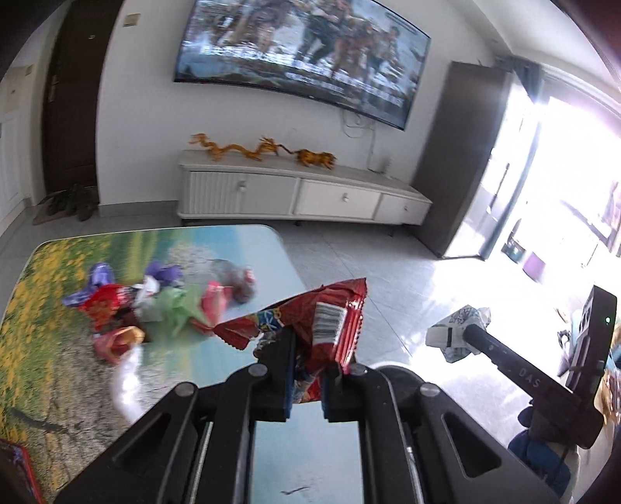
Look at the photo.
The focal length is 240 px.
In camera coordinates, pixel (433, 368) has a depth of three feet.
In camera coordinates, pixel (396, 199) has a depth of five feet.
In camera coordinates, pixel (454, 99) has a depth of four feet.
